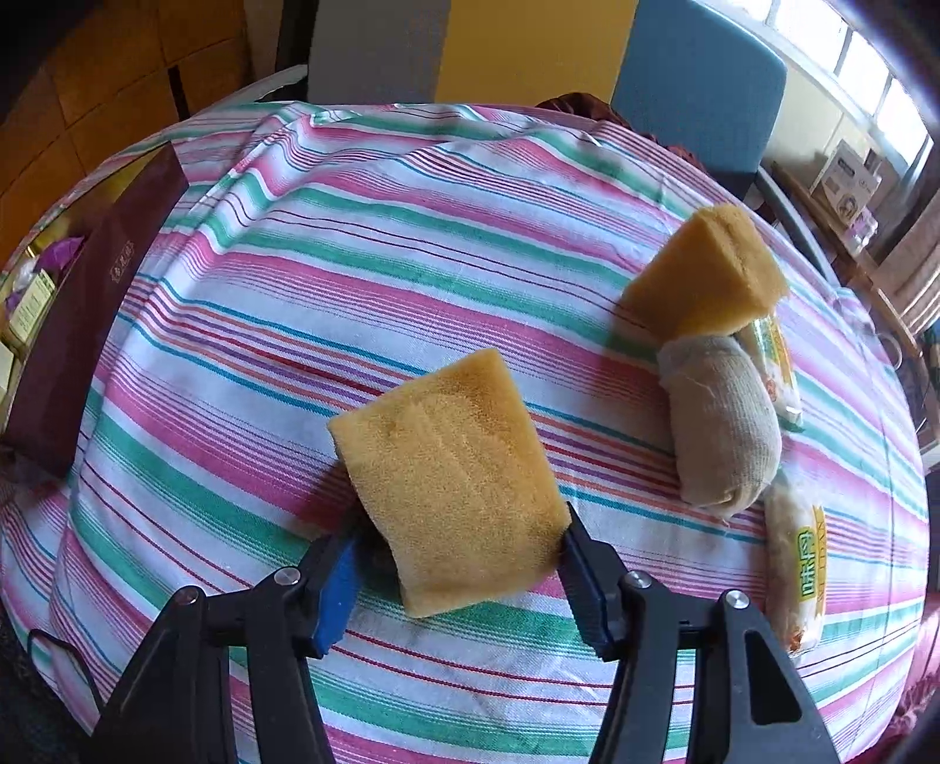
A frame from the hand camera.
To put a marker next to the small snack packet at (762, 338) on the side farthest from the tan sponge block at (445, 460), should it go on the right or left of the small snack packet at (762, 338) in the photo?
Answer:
right
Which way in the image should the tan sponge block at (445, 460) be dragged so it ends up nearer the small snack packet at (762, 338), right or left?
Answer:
right
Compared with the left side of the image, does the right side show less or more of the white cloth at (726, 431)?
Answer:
more
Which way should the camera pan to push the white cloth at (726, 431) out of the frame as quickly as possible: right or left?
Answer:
left
